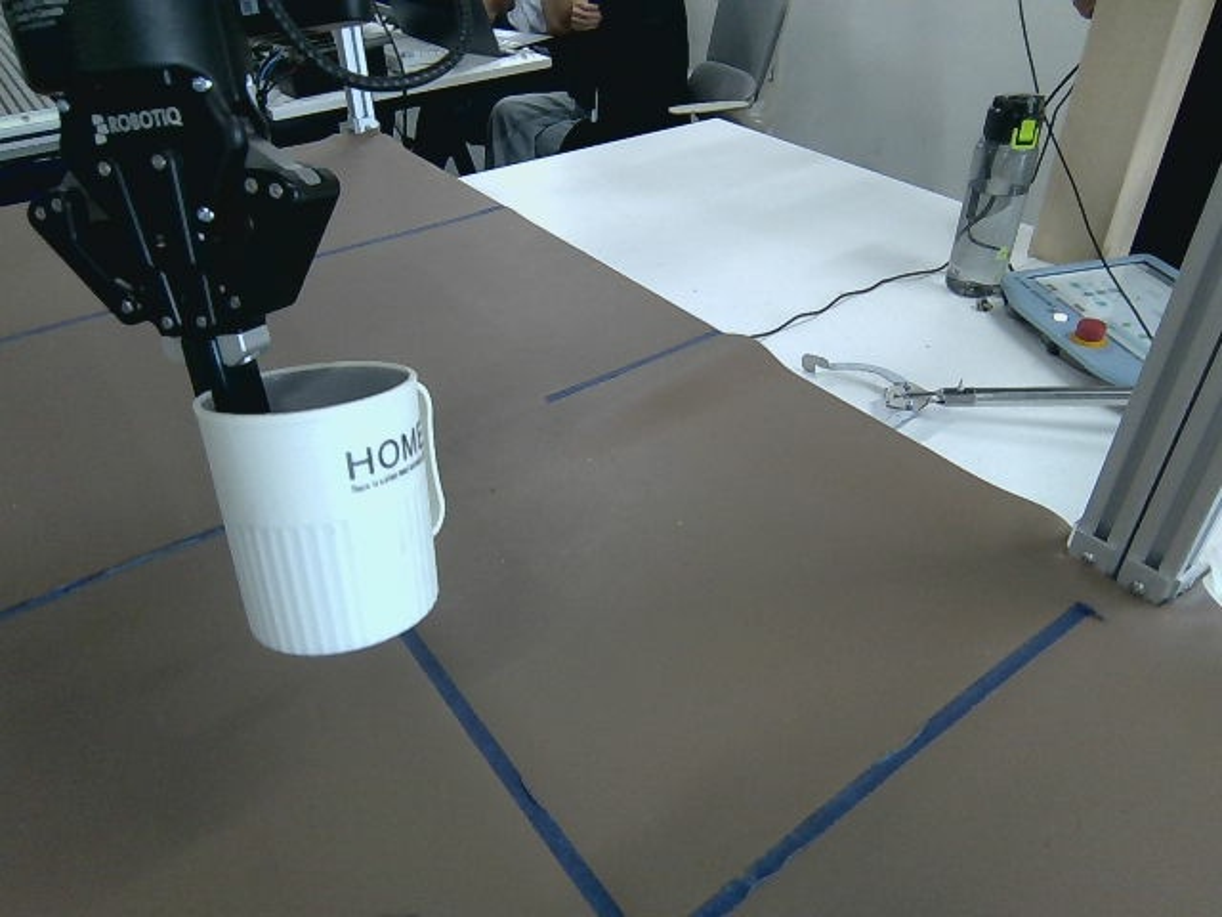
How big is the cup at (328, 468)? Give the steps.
Real size ≈ 12.4 cm
Opposite edges: (303, 367), (373, 643)
Size in the image = √((373 - 303)² + (643 - 367)²) = 285 px
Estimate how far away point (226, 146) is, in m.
0.32
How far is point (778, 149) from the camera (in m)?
1.58
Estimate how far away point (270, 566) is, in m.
0.36
